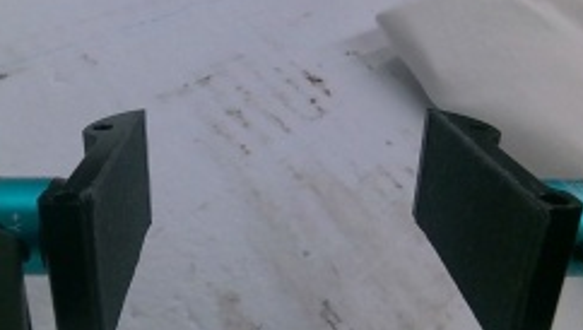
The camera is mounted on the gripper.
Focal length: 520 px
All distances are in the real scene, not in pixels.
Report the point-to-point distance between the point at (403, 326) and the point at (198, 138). around 94 millimeters
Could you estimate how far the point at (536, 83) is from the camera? around 250 millimeters
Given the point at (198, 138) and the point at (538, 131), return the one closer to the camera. the point at (198, 138)
